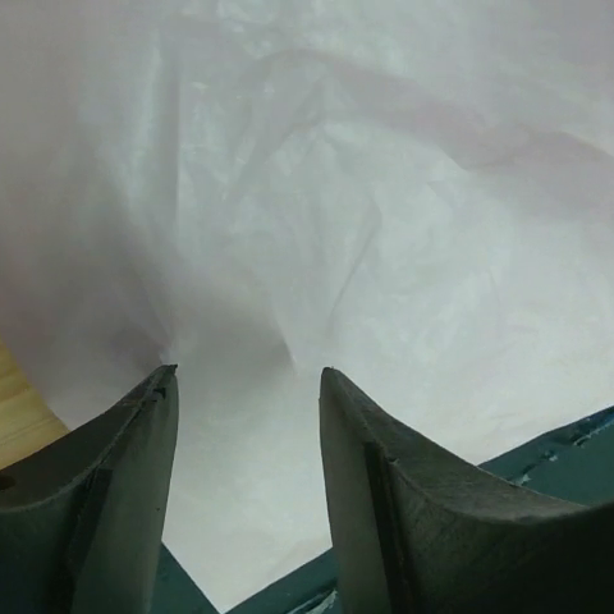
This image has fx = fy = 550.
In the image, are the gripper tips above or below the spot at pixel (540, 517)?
Above.

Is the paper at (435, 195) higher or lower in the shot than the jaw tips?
Higher.

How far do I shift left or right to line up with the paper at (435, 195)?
Right 0.055 m.

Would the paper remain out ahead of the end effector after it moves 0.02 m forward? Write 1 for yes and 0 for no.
1

